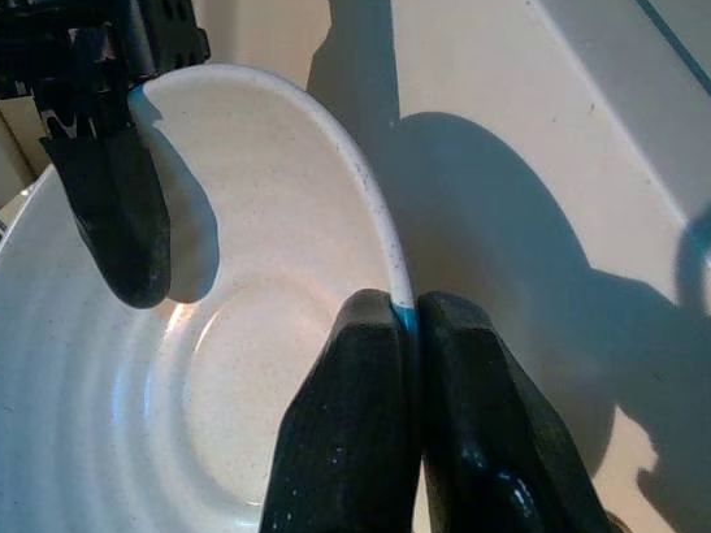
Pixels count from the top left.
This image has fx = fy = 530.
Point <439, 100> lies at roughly 18.5 cm from the camera.
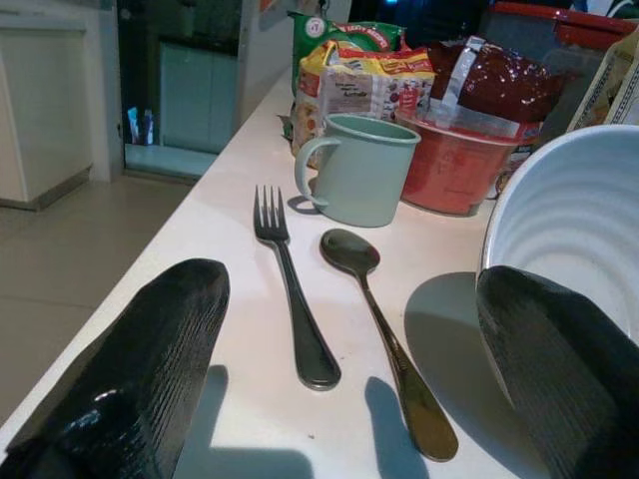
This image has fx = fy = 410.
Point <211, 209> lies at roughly 33.2 cm from the camera.
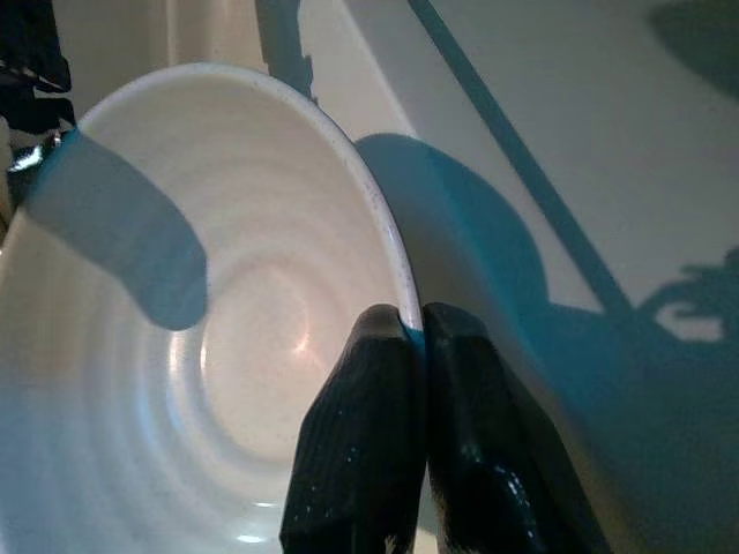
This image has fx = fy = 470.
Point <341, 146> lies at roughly 9.2 cm from the camera.
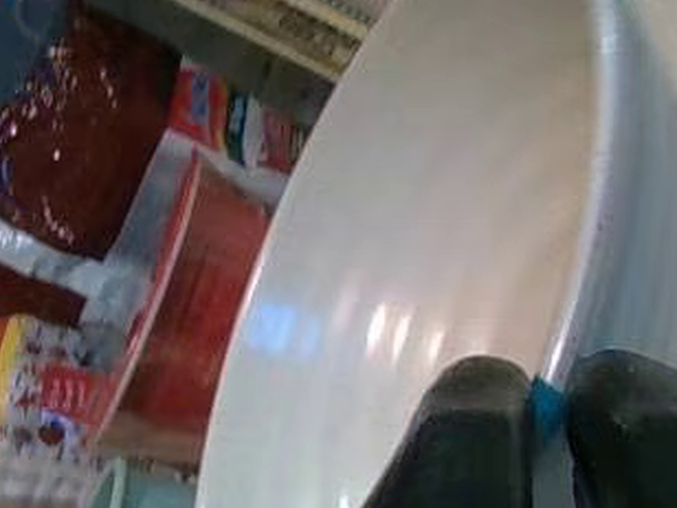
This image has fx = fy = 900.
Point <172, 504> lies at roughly 28.7 cm from the camera.
